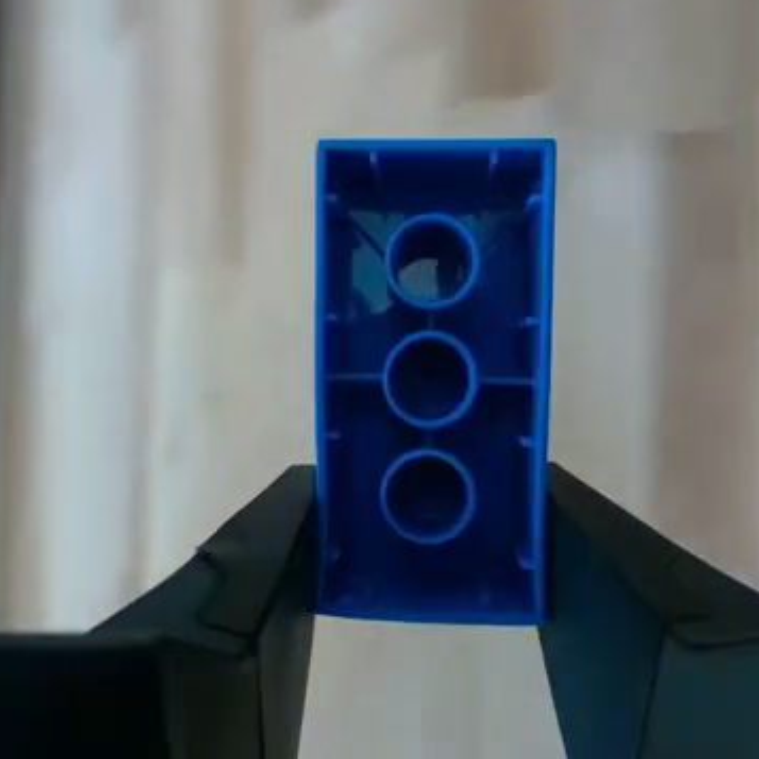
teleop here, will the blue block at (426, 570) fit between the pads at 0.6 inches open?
no
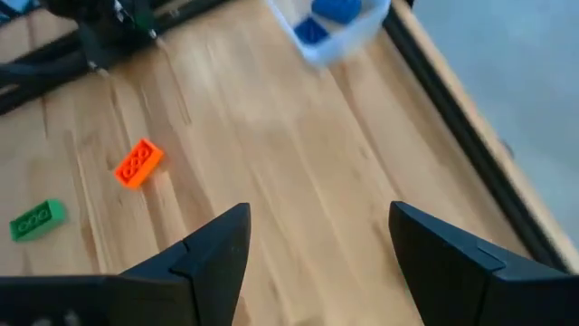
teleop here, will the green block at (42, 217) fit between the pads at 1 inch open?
no
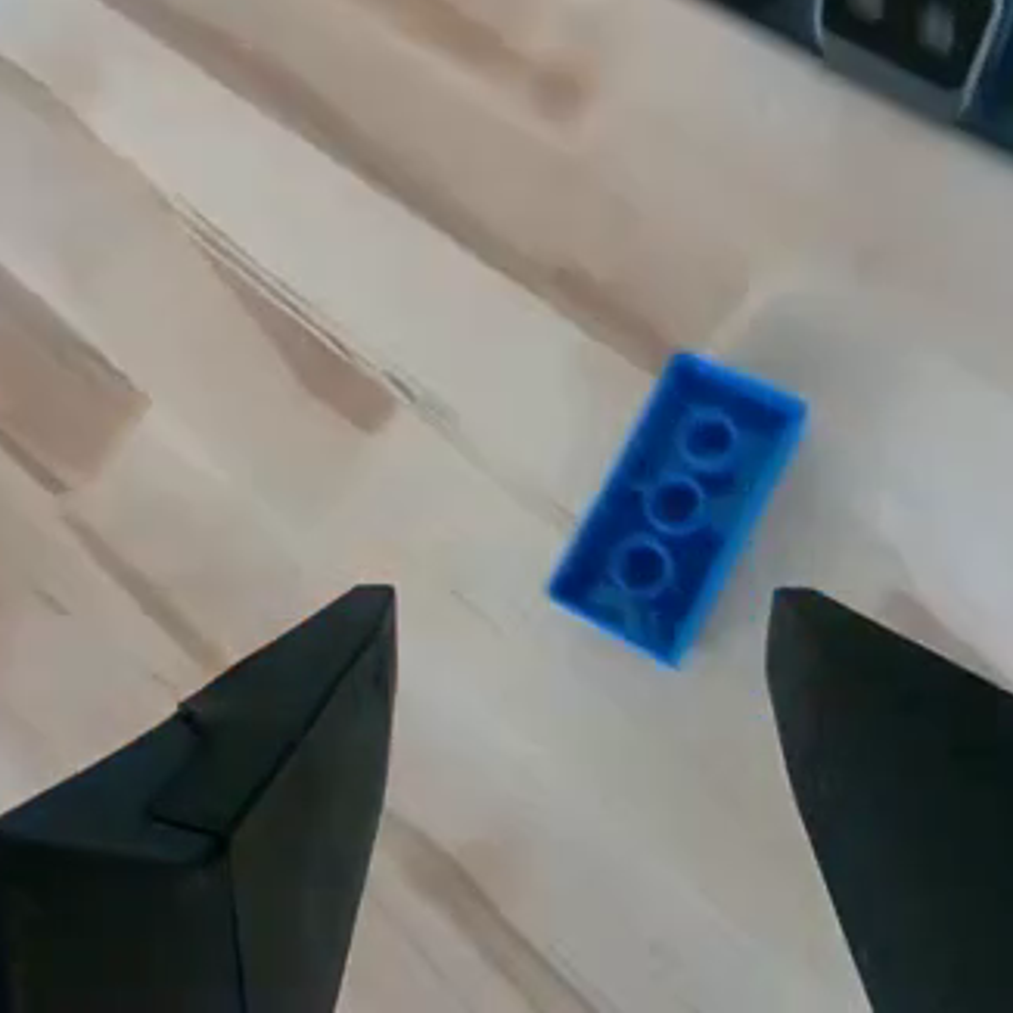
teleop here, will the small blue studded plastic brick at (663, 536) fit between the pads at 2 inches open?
yes
